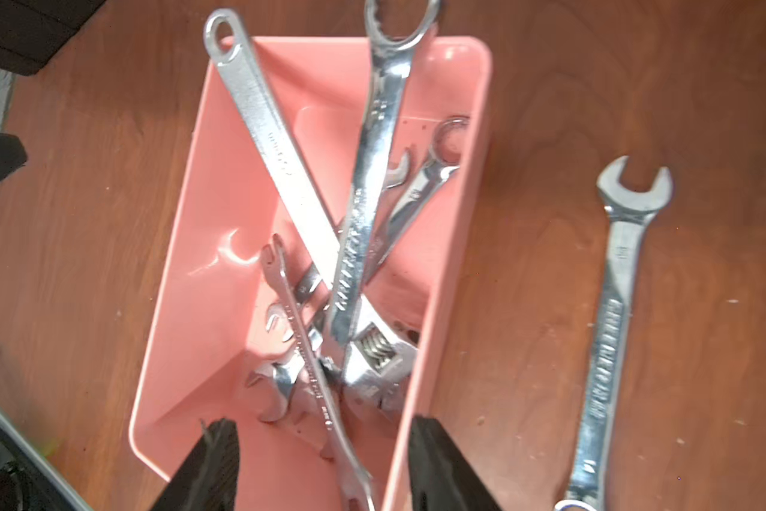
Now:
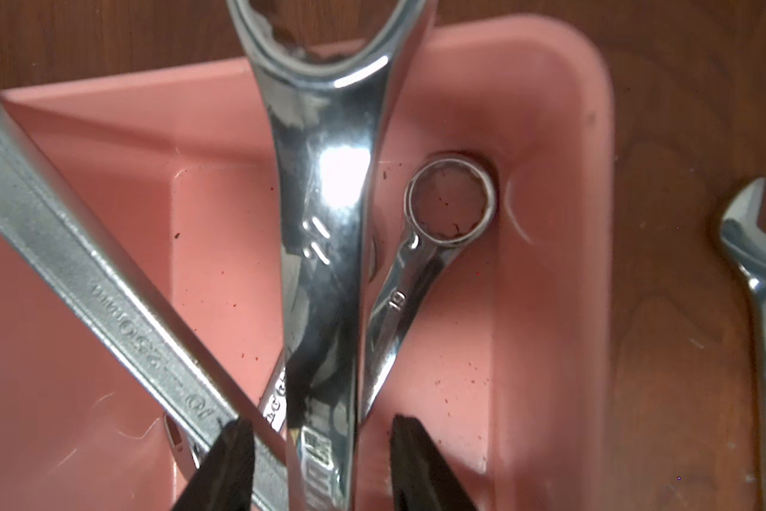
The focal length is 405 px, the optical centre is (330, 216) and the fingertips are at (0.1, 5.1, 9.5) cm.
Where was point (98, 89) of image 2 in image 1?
[286, 41]
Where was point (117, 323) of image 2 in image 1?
[275, 153]
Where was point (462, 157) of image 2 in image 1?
[463, 119]
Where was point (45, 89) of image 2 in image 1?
[265, 38]
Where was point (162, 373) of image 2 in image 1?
[290, 183]
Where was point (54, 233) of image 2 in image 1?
[260, 103]
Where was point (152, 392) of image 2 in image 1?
[281, 195]
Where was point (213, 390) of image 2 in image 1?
[311, 194]
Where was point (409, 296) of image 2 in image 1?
[421, 195]
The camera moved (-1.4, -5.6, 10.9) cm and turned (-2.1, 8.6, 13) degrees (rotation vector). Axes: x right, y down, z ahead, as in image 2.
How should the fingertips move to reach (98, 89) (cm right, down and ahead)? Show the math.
Same point in image 1: (286, 41)
Lens distortion: small, but non-square pixels can throw off triangulation
Estimated depth ≈ 9.4 cm
Right of the camera ≈ -5.4 cm
Down from the camera ≈ -2.7 cm
Offset = (right, down, depth) - fingertips = (-5.4, -2.7, 9.4) - (0.1, 5.1, 9.5) = (-5.5, -7.8, -0.1) cm
Between the fingers? no
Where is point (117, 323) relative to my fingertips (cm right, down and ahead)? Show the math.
Same point in image 1: (275, 153)
Lens distortion: small, but non-square pixels can throw off triangulation
Estimated depth ≈ 10.3 cm
Right of the camera ≈ -5.4 cm
Down from the camera ≈ 2.5 cm
Offset = (right, down, depth) - fingertips = (-5.4, 2.5, 10.3) - (0.1, 5.1, 9.5) = (-5.5, -2.6, 0.8) cm
Between the fingers? no
